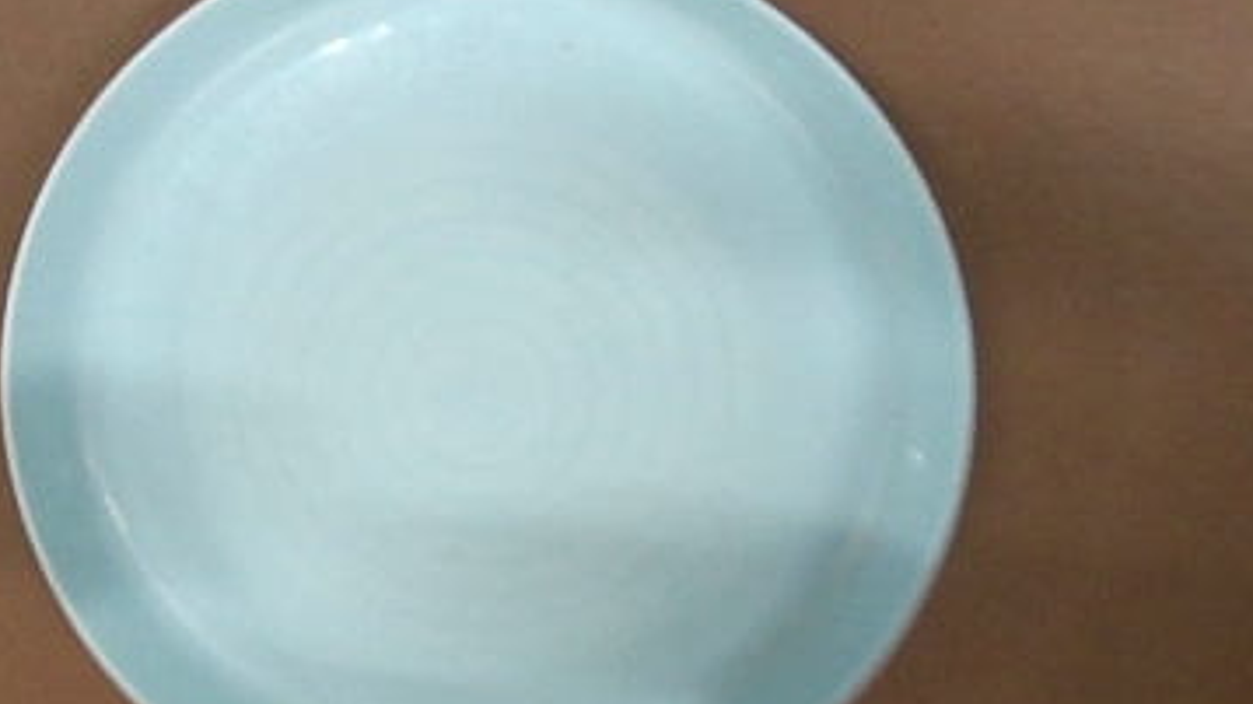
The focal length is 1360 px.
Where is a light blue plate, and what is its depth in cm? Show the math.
Position in the image: (491, 320)
Edge pixels: (4, 350), (970, 344)
Apparent size = √((970 − 4)² + (350 − 344)²) = 966 px
True size ≈ 18.4 cm
Distance = focal length × true size / apparent size = 1360 × 18.4 / 966 = 25.9 cm
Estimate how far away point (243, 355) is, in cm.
27.5
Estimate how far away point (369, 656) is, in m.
0.288
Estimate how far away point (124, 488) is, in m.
0.279
